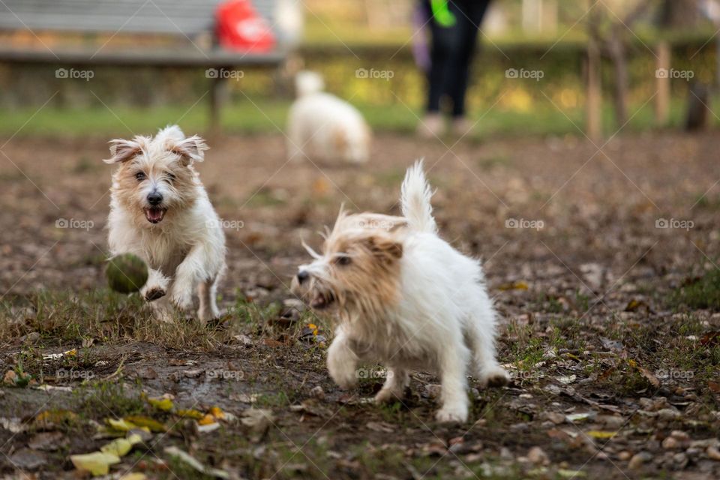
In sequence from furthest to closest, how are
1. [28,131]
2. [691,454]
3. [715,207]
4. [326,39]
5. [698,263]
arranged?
1. [326,39]
2. [28,131]
3. [715,207]
4. [698,263]
5. [691,454]

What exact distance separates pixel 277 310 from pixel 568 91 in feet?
58.8

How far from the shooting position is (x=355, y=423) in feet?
13.0

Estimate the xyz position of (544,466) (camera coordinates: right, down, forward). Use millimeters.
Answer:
(705, 865, 3541)

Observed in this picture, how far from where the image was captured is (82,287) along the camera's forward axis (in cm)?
656

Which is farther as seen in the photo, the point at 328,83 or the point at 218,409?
the point at 328,83

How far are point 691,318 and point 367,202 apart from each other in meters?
4.92

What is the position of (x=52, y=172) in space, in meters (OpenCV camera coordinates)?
(-4.07, -0.90, 12.32)

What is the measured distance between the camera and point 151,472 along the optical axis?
135 inches

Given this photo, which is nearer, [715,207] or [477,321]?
[477,321]

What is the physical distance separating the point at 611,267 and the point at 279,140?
10.4 m

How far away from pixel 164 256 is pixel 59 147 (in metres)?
10.5

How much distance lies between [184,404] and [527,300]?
2.95 m

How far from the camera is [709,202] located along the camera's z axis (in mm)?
9266

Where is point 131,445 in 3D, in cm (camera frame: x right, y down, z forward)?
(-89, 80, 361)

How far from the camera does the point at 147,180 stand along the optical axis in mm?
5219

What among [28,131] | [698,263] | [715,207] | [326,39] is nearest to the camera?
[698,263]

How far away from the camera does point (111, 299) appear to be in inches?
212

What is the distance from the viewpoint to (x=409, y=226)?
445 centimetres

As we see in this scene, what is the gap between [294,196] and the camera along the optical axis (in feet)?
35.5

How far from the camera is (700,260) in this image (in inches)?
278

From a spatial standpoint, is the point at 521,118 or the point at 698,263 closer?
the point at 698,263

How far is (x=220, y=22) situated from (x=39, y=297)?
9.54m
